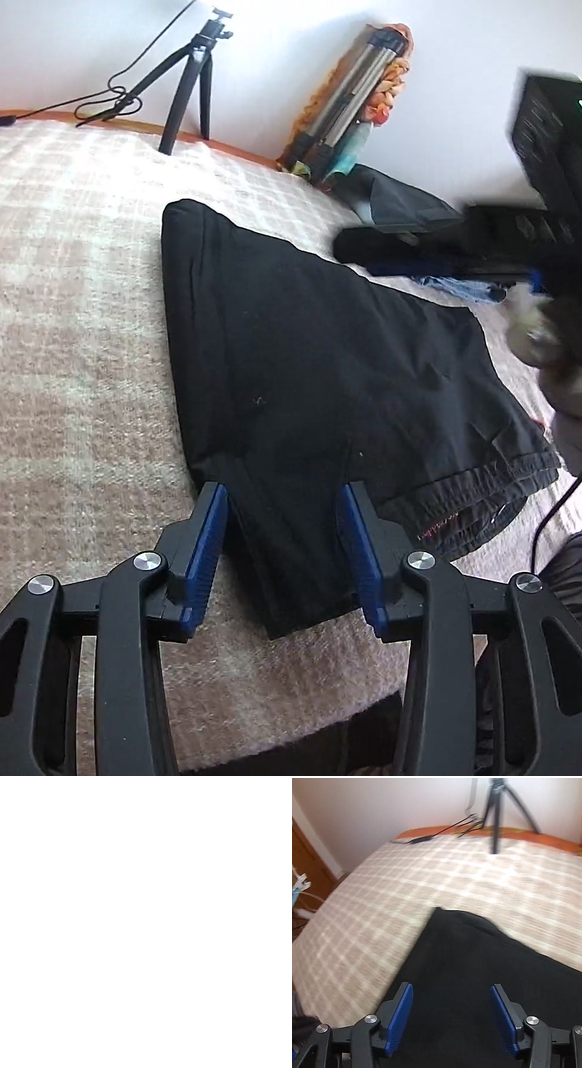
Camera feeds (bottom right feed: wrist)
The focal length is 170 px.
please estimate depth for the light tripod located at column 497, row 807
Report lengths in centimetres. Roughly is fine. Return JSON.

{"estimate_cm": 28}

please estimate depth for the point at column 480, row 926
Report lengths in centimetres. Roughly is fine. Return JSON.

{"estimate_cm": 21}

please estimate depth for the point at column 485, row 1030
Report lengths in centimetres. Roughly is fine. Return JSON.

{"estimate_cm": 14}

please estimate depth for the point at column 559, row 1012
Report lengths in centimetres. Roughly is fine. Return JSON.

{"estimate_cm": 12}

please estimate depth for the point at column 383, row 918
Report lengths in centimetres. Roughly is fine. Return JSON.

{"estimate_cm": 31}

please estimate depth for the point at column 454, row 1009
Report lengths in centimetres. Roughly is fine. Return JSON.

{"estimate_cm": 16}

